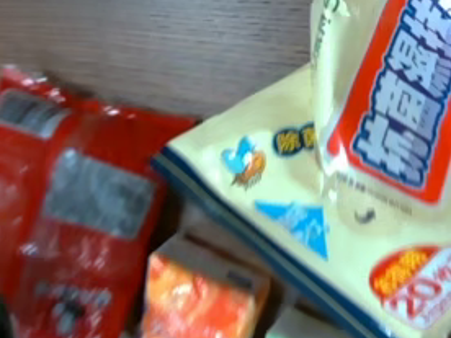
Q1. From which side should air be blown at the white barcode label at x=100, y=198 to move it away from the photo's middle, right or left?
A1. right

Q2. For the quickest grab of the packet at x=67, y=198, should the gripper parked at the right or left edge of the picture be used?
A2. left

